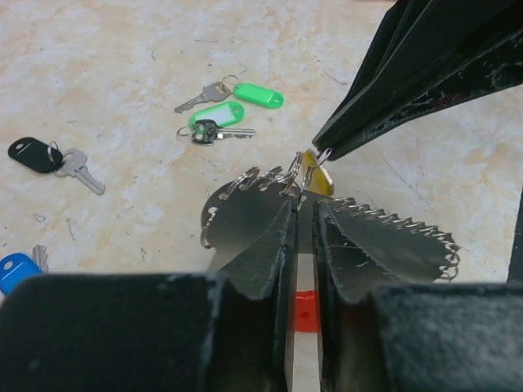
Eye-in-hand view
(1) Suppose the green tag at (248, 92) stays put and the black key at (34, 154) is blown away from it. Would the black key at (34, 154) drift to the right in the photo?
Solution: No
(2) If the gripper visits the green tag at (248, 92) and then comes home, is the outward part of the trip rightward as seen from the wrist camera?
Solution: No
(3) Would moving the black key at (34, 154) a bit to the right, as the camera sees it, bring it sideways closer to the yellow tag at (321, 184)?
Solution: Yes
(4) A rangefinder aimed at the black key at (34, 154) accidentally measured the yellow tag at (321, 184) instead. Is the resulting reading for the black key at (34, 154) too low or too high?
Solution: Too low
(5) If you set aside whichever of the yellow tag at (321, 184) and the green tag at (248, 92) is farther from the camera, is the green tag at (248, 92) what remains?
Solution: No
